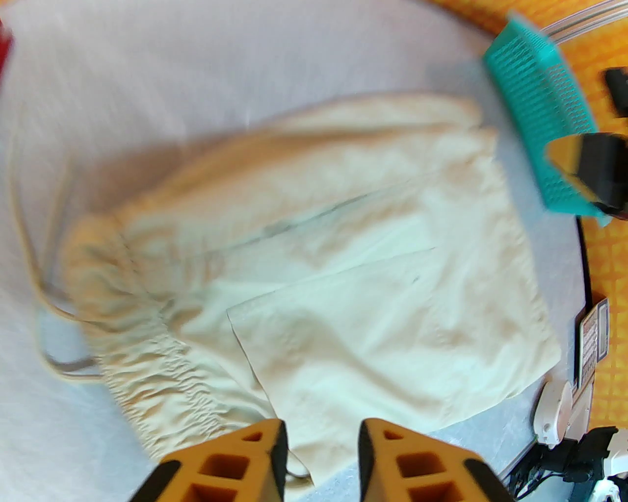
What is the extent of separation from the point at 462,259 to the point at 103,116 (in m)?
0.327

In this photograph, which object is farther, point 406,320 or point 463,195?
point 463,195

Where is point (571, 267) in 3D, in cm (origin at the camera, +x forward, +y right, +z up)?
(44.2, 45.9, -1.0)

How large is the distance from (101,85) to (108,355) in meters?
0.192

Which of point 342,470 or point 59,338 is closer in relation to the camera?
point 59,338

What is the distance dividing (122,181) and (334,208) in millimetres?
149

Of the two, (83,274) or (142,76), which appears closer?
(83,274)

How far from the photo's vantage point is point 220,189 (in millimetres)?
191

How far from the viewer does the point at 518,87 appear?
35.8cm

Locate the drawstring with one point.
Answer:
(30, 254)

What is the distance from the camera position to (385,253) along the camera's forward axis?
0.250 metres

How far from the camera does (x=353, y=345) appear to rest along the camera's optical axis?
0.236 metres

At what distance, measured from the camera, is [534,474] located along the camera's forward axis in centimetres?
33.6

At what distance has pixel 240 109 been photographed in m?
0.221

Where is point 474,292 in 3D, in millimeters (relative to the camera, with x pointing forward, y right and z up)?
(295, 158, -30)

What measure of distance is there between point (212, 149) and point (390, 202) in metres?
0.141

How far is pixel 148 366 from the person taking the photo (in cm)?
17.5

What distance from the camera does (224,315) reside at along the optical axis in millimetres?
198

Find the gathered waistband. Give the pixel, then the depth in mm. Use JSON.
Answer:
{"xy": [147, 352], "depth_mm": 175}
